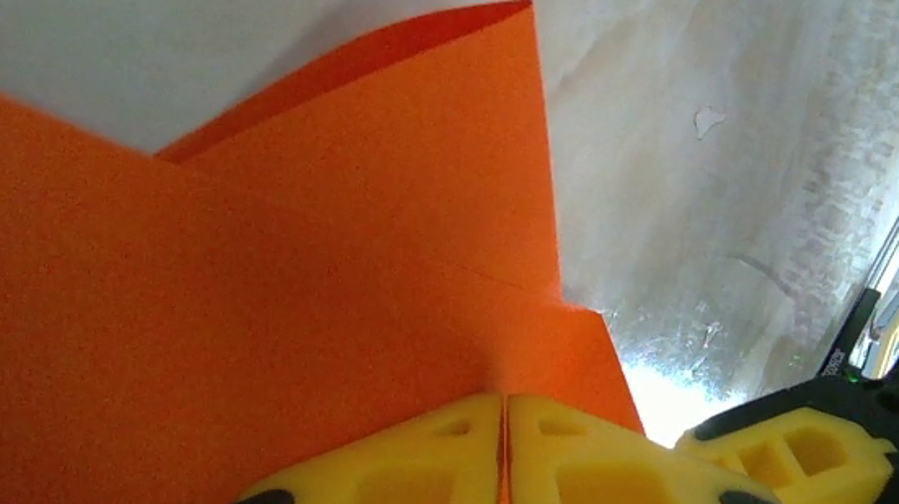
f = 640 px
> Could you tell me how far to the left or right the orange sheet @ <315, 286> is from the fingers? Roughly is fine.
Measured sideways from the fingers, the position of the orange sheet @ <315, 286> is 2 cm to the left.
